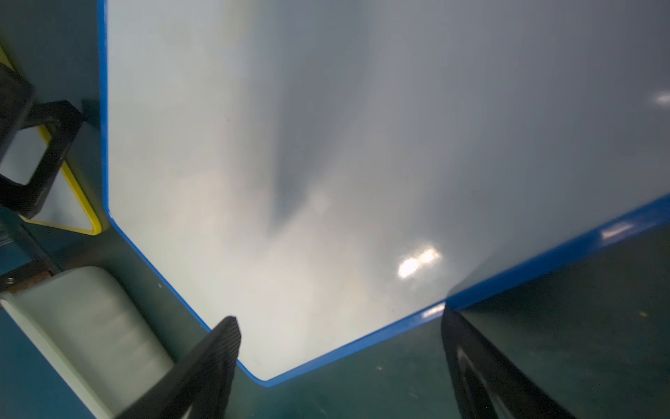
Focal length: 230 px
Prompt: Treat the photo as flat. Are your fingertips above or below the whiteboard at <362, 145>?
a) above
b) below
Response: b

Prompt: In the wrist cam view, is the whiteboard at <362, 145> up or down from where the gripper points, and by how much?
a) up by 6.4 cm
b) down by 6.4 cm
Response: a

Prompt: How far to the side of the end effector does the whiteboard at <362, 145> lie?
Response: Right by 1.0 cm

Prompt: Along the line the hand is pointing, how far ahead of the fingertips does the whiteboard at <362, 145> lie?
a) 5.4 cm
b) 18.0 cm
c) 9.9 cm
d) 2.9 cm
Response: d

